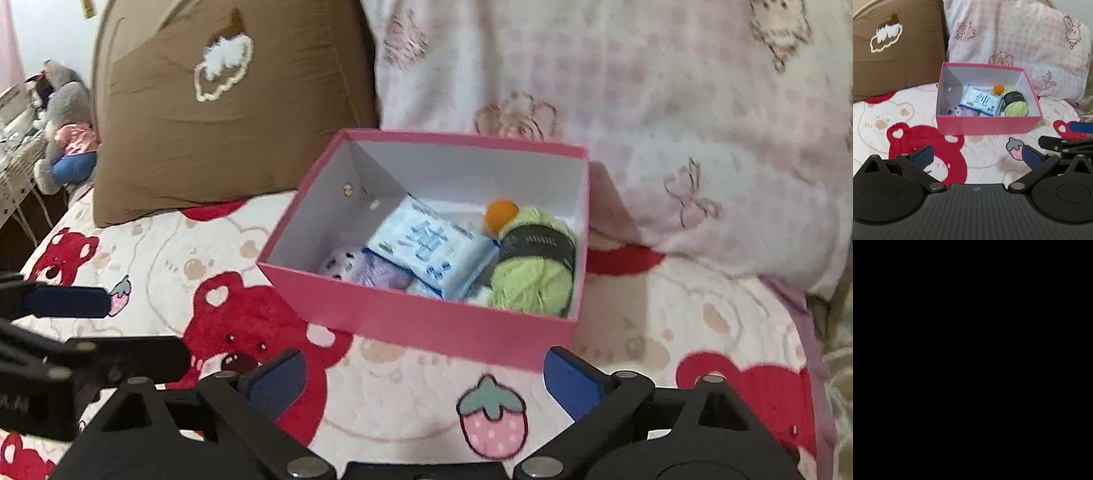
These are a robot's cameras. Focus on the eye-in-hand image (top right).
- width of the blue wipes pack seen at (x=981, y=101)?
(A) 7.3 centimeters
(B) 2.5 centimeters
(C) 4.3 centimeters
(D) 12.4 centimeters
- A
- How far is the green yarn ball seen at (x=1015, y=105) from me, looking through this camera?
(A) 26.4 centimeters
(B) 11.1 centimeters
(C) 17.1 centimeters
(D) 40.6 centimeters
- D
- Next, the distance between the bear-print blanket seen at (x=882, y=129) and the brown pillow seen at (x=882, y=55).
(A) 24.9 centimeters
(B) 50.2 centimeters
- A
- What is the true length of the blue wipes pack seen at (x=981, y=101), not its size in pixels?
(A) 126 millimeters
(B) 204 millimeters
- A
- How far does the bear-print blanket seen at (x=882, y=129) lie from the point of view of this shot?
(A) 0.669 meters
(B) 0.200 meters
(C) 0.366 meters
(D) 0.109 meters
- C
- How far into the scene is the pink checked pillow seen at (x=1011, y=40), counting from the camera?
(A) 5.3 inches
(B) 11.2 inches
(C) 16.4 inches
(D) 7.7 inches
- C
